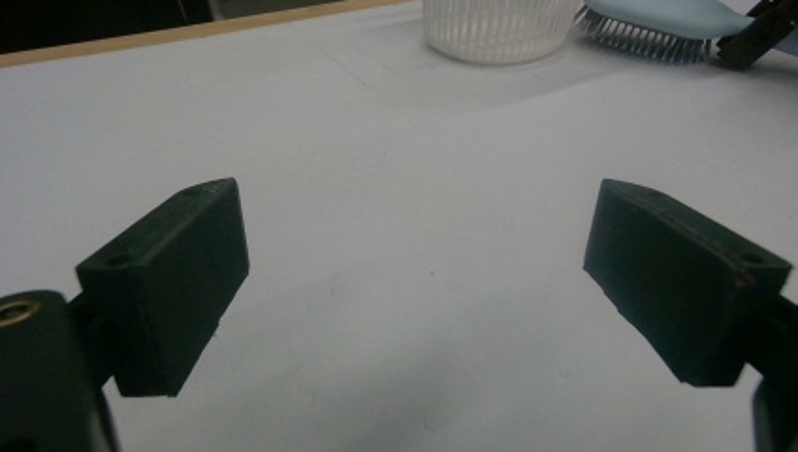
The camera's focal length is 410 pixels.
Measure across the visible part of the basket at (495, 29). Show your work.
Actual size: about 11.7 cm
Edge pixels: (424, 32), (569, 32)
Size in the image = 569 - 424 = 145 px
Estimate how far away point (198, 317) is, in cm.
7.8
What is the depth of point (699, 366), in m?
0.07
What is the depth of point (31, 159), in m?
0.22
